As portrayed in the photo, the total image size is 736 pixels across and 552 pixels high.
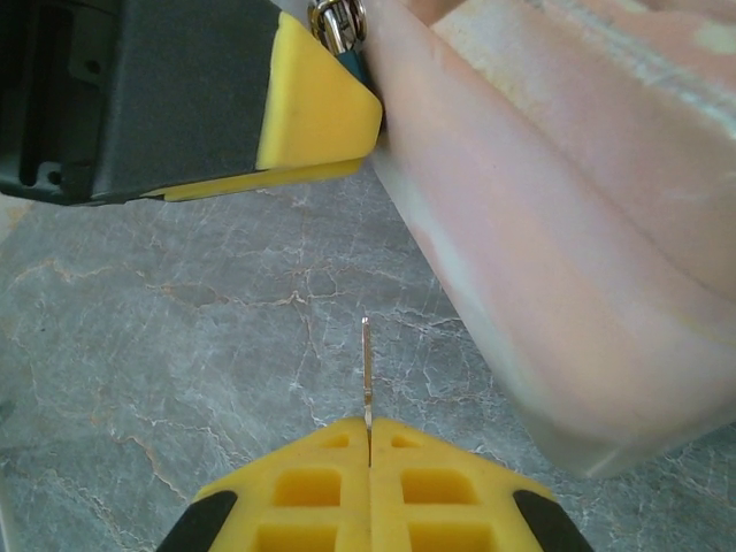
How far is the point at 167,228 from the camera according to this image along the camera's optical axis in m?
0.362

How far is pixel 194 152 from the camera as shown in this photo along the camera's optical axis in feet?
0.323

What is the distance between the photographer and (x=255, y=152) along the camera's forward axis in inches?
4.02

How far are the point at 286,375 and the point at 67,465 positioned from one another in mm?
187

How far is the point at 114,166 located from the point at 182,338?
0.744 feet

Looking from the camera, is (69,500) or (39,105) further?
(69,500)

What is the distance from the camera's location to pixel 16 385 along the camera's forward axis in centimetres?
37.7

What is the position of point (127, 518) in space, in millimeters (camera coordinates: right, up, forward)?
(-142, -142, 257)

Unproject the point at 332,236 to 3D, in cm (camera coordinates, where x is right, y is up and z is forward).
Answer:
(-2.4, 2.2, 27.0)

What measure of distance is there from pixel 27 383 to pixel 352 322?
1.034 feet

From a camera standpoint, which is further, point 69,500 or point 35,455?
point 35,455

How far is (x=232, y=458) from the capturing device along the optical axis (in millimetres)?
239

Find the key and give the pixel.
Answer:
[366, 368]

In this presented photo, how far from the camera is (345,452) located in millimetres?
76

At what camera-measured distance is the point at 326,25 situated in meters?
0.126

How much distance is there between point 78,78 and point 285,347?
0.585 feet

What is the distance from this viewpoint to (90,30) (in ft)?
0.310

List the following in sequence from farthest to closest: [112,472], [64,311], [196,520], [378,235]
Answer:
[64,311] > [112,472] > [378,235] > [196,520]
